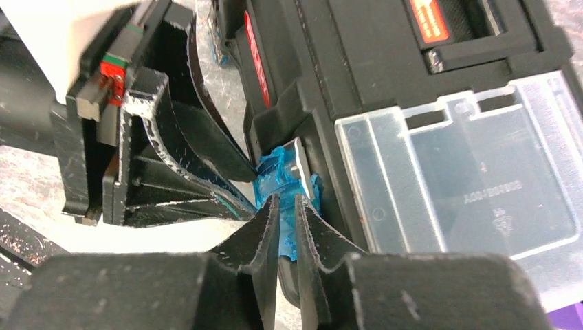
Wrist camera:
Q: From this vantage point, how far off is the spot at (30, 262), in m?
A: Roughly 0.317 meters.
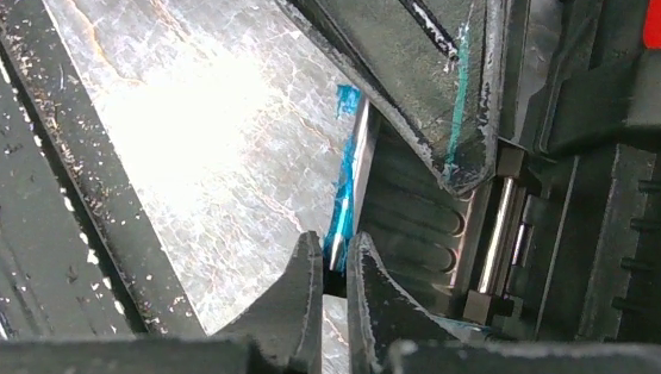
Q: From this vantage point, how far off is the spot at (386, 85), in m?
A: Roughly 0.136 meters.
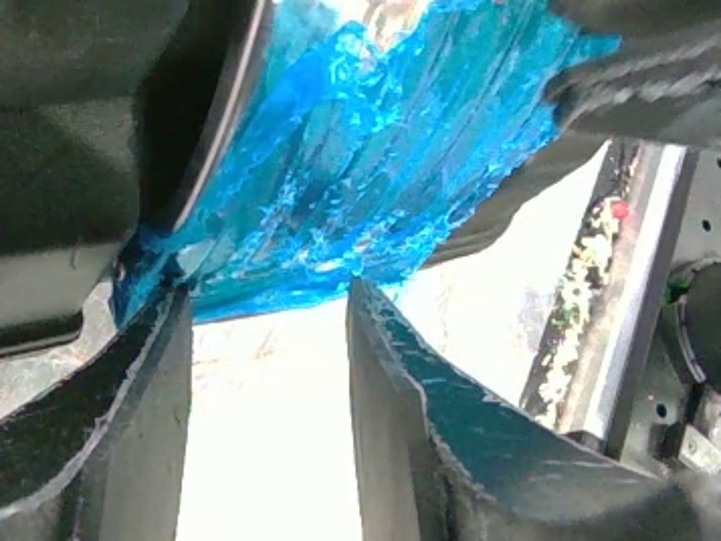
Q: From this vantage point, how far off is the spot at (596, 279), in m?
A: Roughly 0.402 meters.
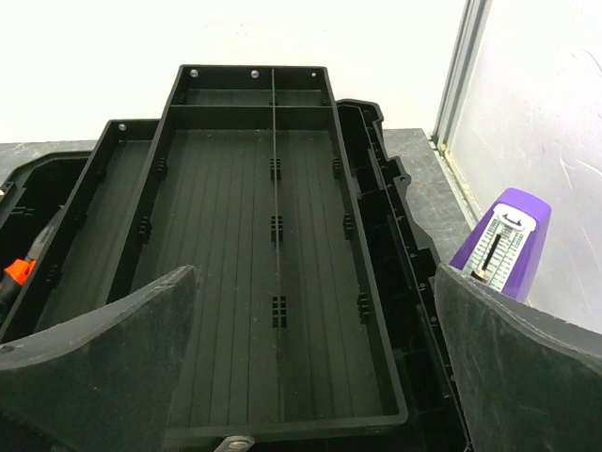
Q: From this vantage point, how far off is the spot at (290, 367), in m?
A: Roughly 0.224 meters.
